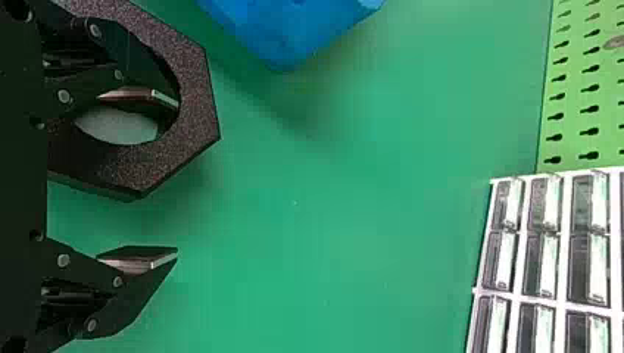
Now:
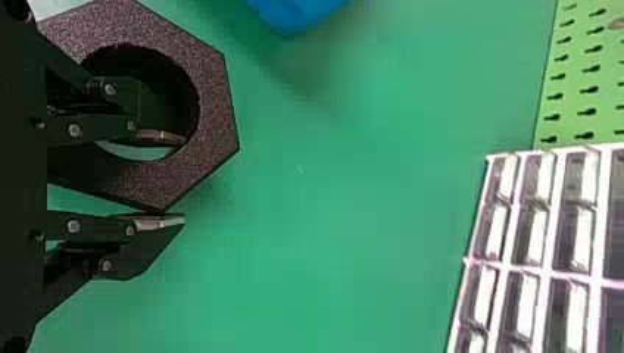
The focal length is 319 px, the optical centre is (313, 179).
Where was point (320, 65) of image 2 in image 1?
[313, 97]
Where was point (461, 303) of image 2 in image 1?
[472, 338]
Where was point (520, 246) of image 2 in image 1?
[530, 275]
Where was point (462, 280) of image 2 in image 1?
[472, 312]
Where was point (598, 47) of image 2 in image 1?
[594, 67]
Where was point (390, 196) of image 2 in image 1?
[392, 227]
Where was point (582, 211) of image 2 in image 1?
[594, 237]
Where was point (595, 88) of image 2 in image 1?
[595, 108]
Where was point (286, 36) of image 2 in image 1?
[277, 70]
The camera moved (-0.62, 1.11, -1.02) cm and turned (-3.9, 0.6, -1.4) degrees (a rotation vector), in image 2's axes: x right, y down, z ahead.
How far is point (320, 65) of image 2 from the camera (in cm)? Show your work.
In image 1: (313, 97)
Lens distortion: small
Corrected for the turn = (313, 97) rotated by (3.9, -0.6, 1.4) degrees = (312, 73)
Shift in x = 312 - 320 = -8 px, too small to triangulate
Depth by eye: about 27.4 cm
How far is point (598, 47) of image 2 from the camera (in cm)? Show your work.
In image 1: (594, 67)
Lens distortion: small
Corrected for the turn = (594, 67) rotated by (3.9, -0.6, 1.4) degrees = (598, 50)
Shift in y = 50 - 47 = 3 px, too small to triangulate
Depth by eye: about 59.8 cm
